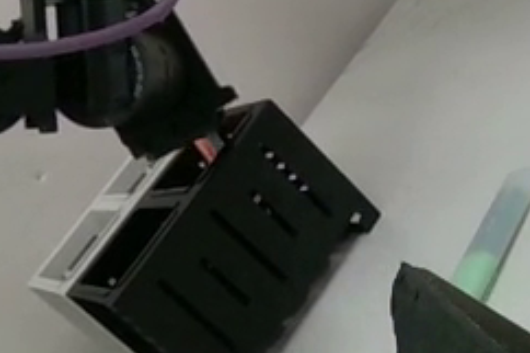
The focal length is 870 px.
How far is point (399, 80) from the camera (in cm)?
81.0
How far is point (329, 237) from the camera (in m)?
0.643
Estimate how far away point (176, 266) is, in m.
0.581
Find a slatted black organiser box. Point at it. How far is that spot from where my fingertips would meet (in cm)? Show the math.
Where the fingertips would meet: pixel (164, 291), depth: about 14.9 cm
Slatted black organiser box: pixel (213, 262), depth: about 59.6 cm
Forward = object depth - fingertip depth = 59.6 - 14.9 = 44.7 cm
Right of the fingertips: about 1.8 cm
Down from the fingertips: about 3.8 cm
Straight-line distance = sqrt(forward^2 + right^2 + down^2) = sqrt(44.7^2 + 1.8^2 + 3.8^2) = 44.9 cm
